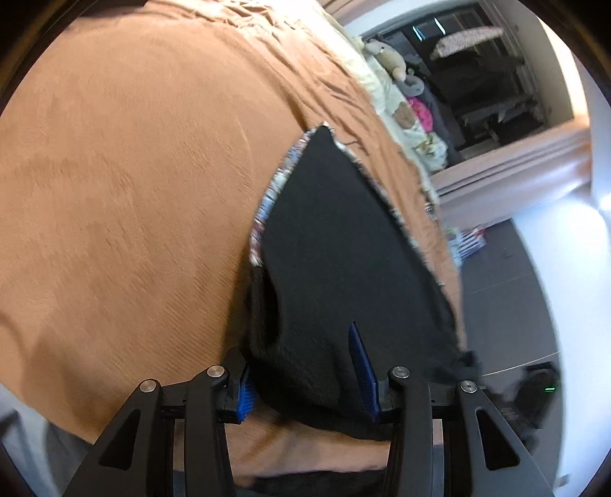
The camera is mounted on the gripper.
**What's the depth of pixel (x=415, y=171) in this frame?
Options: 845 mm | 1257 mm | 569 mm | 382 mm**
845 mm

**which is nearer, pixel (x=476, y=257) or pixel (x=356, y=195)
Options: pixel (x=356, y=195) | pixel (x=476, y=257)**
pixel (x=356, y=195)

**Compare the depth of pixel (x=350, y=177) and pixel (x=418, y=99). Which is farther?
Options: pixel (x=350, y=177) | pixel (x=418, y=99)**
pixel (x=418, y=99)

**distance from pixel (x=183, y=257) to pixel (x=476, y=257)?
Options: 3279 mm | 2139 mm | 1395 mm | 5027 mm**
2139 mm

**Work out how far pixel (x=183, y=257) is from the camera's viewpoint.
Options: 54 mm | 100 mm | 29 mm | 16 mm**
100 mm

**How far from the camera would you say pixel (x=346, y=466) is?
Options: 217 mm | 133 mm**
133 mm

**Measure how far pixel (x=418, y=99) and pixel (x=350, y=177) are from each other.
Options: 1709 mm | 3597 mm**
1709 mm

